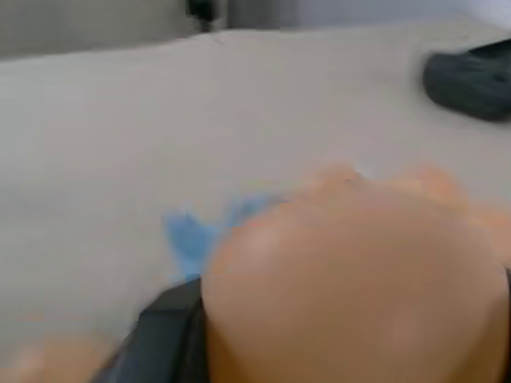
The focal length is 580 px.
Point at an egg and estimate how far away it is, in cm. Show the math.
Position in the image: (358, 302)
Opposite edges: (208, 330), (509, 303)
Apparent size = sqrt((509 - 208)**2 + (330 - 303)**2) = 302 px
Physical size ~ 4.3 cm
Distance = focal length * physical size / apparent size = 580 * 4.3 / 302 = 8.3 cm
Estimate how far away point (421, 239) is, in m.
0.08
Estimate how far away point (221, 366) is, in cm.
8.2
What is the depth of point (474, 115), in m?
0.47
